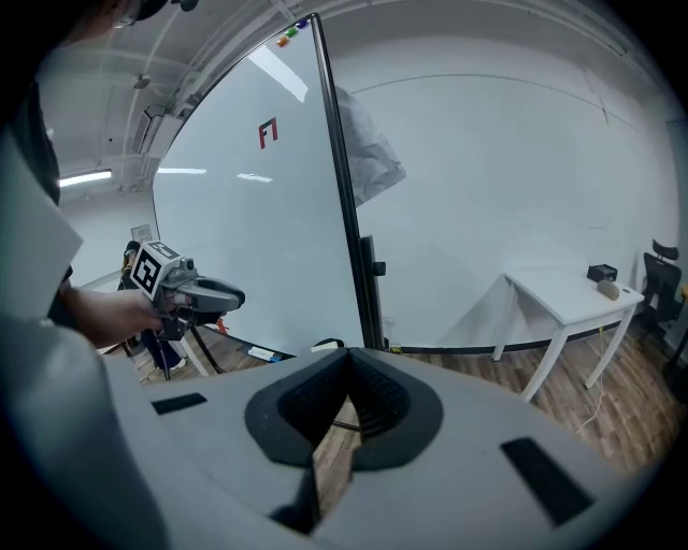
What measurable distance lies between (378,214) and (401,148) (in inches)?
18.63

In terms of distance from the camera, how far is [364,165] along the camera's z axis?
0.818 feet

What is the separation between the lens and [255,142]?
266 millimetres

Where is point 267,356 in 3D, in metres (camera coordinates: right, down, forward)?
(-0.252, 0.267, 0.450)

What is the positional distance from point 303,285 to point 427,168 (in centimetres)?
107.4

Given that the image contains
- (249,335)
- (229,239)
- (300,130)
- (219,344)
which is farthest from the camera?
(219,344)

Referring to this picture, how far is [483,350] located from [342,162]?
1.75 meters

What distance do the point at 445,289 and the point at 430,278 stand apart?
0.15 meters

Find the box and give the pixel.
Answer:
(323,345)

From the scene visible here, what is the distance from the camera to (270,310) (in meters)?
0.41

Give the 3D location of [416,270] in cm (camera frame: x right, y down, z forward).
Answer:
(50.9, -1.3, 112.9)

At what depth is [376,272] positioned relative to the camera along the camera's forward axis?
0.27 m

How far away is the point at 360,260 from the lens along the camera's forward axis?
27.2 cm

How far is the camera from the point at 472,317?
1.09 metres

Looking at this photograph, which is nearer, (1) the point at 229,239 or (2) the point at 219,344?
(1) the point at 229,239

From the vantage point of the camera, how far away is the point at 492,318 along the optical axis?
1.02m

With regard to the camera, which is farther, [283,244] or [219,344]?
[219,344]

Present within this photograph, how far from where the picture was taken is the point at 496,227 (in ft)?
2.76
